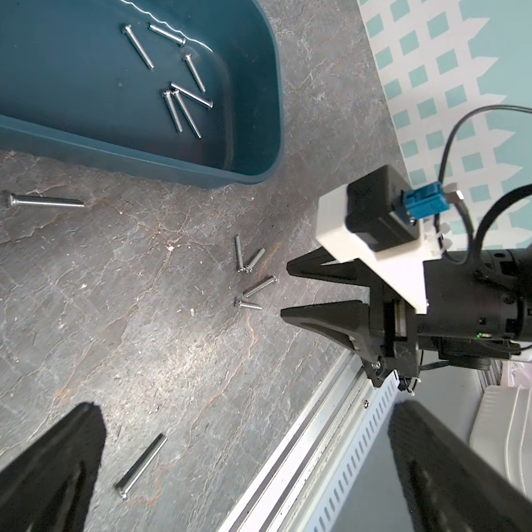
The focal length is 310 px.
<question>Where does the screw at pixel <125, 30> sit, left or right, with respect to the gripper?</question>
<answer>Left.</answer>
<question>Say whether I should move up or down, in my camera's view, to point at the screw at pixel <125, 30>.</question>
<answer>Up.</answer>
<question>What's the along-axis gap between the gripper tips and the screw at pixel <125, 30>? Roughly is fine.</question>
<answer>23 centimeters.</answer>
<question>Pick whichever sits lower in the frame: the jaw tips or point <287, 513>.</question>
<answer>Point <287, 513>.</answer>
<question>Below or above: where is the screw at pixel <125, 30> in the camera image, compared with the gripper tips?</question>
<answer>Above.</answer>
